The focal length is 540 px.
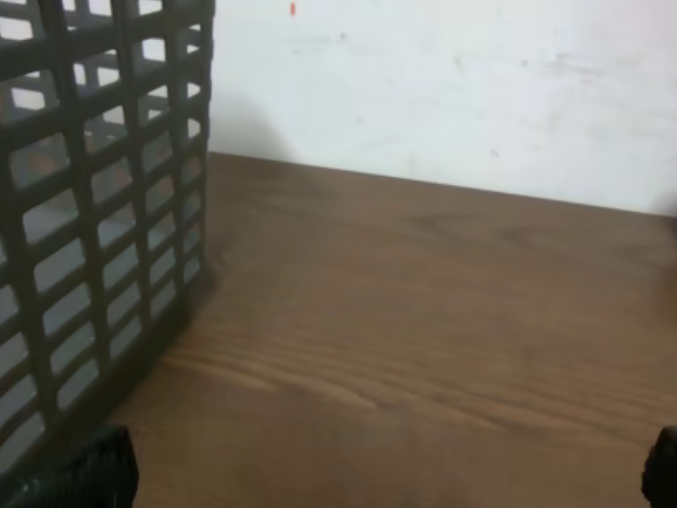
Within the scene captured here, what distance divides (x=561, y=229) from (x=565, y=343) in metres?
0.18

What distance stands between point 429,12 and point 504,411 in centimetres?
39.4

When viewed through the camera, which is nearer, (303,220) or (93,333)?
(93,333)

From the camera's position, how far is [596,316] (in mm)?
401

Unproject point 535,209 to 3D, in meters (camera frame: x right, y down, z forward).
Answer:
(0.211, -0.048, 0.558)

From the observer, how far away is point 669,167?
0.54m

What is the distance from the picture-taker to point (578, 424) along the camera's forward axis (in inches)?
12.14

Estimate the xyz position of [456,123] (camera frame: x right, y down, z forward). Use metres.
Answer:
(0.127, -0.140, 0.571)

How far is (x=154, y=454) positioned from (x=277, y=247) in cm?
21.8

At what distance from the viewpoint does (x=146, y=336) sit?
1.035 feet

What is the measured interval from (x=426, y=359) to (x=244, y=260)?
0.583 feet

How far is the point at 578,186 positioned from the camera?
0.57 m

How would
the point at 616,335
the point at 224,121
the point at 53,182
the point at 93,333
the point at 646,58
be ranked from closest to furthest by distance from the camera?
the point at 53,182, the point at 93,333, the point at 616,335, the point at 646,58, the point at 224,121

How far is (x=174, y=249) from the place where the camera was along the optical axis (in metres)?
0.32

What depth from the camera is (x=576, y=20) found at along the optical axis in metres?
0.50

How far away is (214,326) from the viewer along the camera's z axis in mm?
375

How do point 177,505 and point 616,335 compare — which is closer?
point 177,505

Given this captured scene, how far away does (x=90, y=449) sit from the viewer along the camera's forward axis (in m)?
0.09

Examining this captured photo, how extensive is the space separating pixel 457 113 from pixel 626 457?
0.39 m

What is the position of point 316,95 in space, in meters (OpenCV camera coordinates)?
(-0.022, -0.173, 0.595)

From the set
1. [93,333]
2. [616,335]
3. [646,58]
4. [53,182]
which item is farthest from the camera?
[646,58]

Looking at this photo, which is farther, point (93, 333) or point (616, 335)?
point (616, 335)

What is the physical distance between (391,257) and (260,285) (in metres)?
0.12
